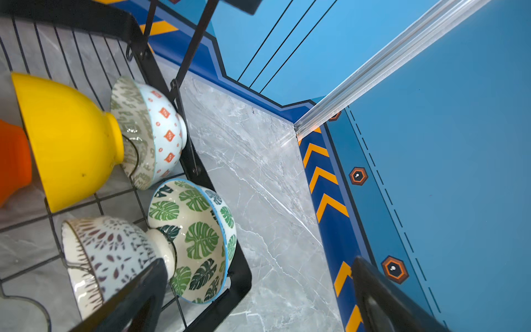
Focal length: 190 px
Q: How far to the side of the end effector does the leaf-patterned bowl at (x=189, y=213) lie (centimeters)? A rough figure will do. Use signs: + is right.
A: -10
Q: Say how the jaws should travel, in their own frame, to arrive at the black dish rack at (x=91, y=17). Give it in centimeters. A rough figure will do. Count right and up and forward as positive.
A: (-25, 14, 26)
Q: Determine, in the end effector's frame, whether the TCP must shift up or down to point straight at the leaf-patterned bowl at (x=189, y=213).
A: down
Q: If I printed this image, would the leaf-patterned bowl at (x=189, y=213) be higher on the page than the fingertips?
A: yes
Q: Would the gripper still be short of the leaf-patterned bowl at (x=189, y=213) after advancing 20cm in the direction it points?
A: no
